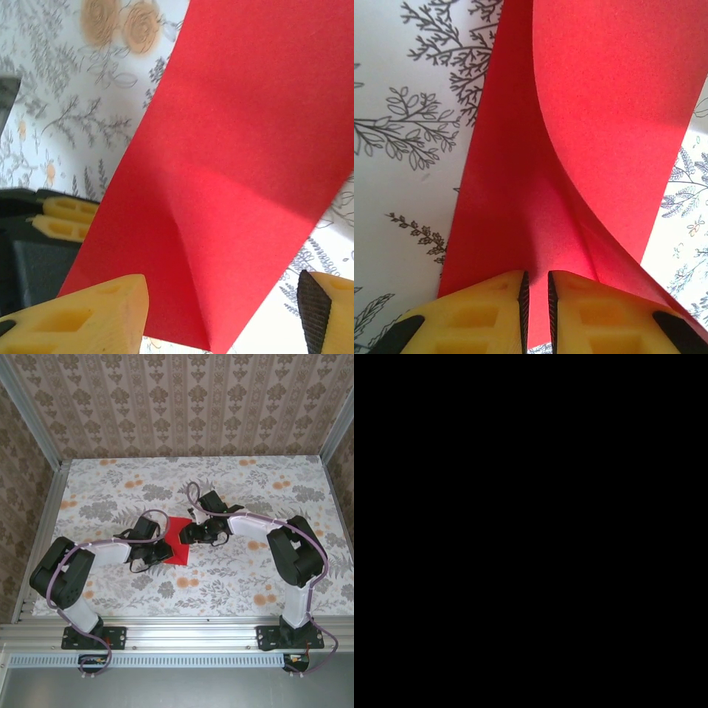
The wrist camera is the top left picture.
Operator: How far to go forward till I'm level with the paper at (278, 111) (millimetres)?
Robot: Around 47mm forward.
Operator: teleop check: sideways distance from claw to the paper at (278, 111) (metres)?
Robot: From here, 0.022m to the right.
